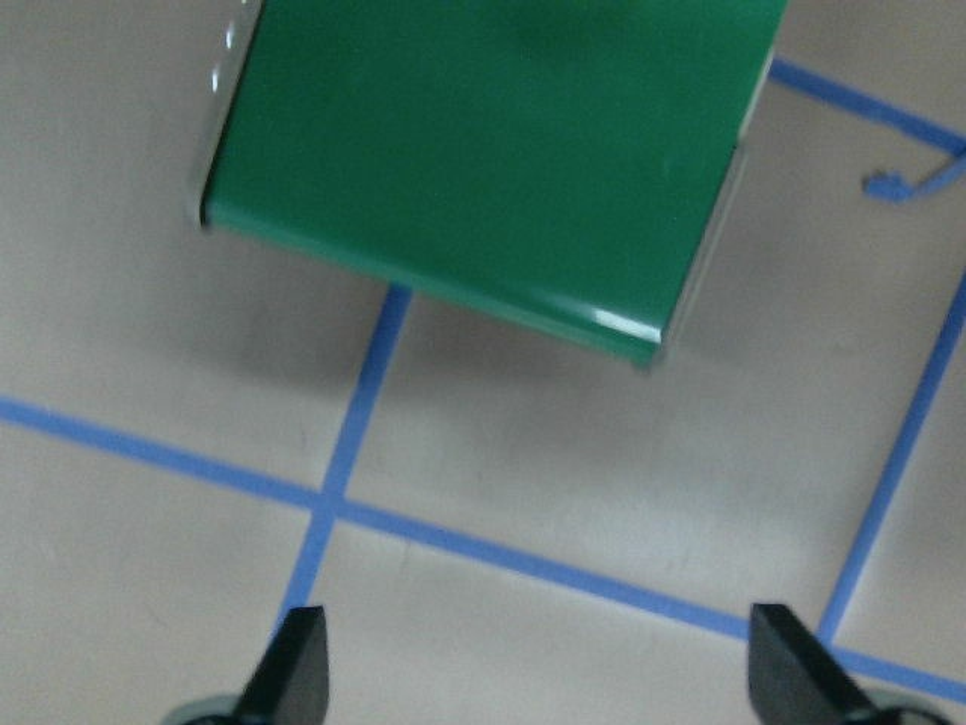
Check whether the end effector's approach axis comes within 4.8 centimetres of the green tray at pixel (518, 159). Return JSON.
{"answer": false}
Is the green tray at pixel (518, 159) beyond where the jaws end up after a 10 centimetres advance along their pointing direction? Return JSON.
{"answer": false}
